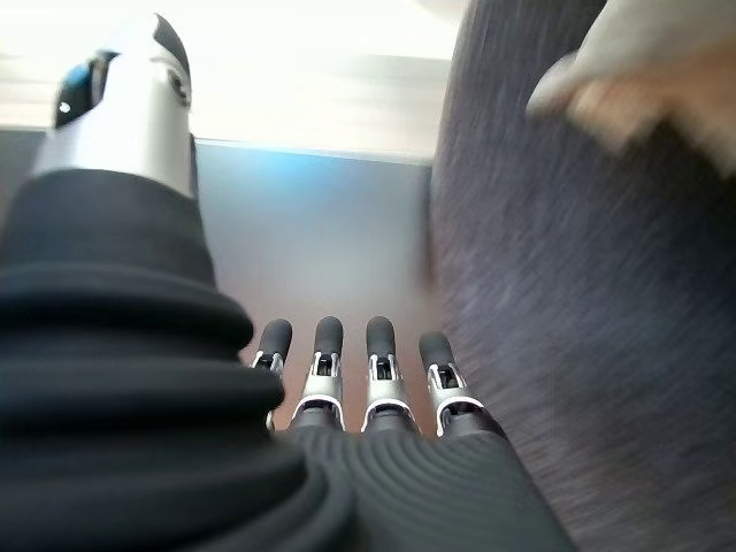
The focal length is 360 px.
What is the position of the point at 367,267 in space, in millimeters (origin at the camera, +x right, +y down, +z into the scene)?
(39, 22, 538)

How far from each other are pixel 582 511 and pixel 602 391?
85 mm

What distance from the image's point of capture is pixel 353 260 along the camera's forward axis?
542 millimetres

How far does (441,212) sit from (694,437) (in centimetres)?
29.2

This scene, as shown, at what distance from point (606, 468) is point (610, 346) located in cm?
9.3

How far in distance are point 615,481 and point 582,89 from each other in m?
0.255

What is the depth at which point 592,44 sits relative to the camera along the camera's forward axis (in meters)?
0.202

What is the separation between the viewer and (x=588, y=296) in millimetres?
330

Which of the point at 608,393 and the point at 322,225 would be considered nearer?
the point at 608,393

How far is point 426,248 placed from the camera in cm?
52.9

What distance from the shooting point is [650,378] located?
0.876ft

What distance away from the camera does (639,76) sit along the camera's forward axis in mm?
198

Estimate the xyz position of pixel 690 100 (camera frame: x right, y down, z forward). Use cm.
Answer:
(19.5, -8.5, 20.4)

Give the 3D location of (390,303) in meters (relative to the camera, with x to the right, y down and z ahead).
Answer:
(0.072, 0.074, 0.526)

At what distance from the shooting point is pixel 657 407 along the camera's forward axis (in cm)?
25.3

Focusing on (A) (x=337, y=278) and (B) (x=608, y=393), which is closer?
(B) (x=608, y=393)

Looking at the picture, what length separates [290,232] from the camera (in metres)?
0.560

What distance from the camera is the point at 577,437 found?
0.889 ft

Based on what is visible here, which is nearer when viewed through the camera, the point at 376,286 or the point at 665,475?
the point at 665,475

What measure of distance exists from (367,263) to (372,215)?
0.247 ft

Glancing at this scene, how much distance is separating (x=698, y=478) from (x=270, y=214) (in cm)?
52.0
